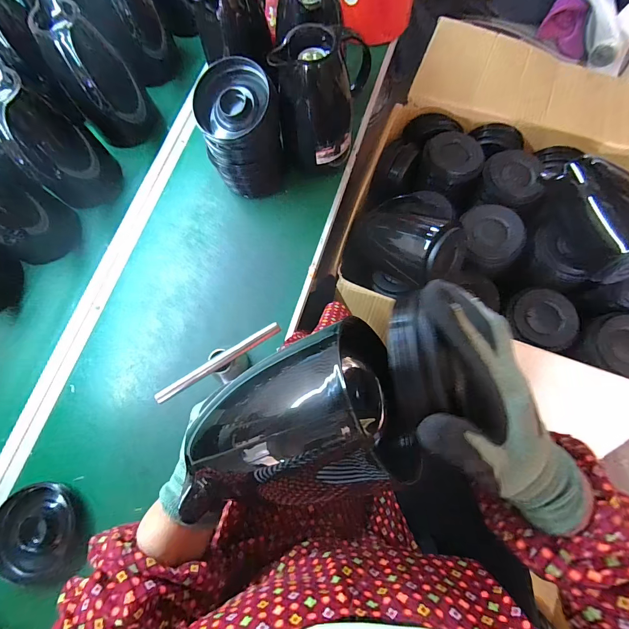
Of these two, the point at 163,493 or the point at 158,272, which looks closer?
the point at 163,493

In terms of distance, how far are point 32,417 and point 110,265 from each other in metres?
0.277

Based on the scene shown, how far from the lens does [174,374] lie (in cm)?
55.4

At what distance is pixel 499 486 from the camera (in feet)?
0.741

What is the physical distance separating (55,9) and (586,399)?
105.9 centimetres

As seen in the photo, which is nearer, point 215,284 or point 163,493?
point 163,493

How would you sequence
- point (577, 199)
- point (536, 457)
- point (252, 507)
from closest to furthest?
point (536, 457) → point (252, 507) → point (577, 199)

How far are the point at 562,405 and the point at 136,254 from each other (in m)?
0.796

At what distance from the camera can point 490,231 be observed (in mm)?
632

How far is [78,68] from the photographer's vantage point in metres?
0.516

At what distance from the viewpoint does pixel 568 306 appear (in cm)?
61.2

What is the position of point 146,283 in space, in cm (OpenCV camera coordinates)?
(-29.8, -5.5, 59.2)

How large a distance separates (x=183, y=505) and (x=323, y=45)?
1.949 feet

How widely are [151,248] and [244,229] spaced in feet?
0.575

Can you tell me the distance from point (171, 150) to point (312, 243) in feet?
1.166

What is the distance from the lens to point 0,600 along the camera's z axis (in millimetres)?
459

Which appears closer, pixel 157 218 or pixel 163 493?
pixel 163 493

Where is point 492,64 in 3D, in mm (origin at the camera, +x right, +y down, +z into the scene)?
(387, -542, 722)

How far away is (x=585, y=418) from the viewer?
0.556 metres

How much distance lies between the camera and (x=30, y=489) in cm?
49.1

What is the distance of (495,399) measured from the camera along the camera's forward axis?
21.8 centimetres

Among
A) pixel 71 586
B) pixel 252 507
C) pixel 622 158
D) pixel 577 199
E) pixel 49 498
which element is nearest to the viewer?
pixel 71 586

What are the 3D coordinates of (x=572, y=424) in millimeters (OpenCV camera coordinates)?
(438, 188, 565)
